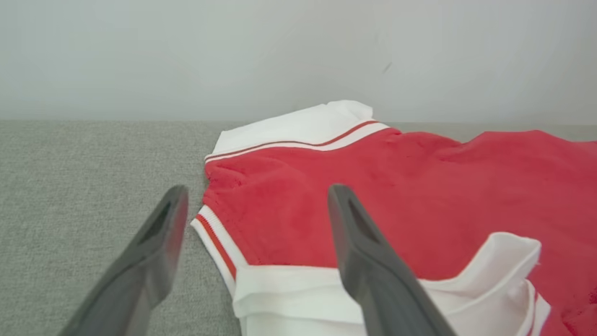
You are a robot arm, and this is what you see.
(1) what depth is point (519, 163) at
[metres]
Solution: Around 0.311 m.
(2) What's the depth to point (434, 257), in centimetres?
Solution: About 21.1 cm.
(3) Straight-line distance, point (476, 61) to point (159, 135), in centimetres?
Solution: Estimated: 46.5 cm.
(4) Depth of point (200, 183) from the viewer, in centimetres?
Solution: Roughly 22.0 cm from the viewpoint.
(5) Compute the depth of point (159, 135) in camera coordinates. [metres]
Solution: Roughly 0.262 m from the viewpoint.
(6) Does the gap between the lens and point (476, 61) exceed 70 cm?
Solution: Nope
